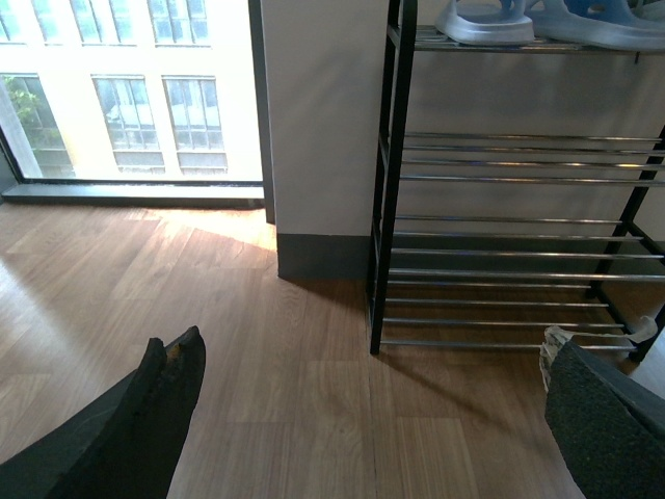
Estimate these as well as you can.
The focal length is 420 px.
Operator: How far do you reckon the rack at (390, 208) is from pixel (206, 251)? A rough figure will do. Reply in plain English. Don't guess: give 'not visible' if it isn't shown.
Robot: My estimate is 60 cm.
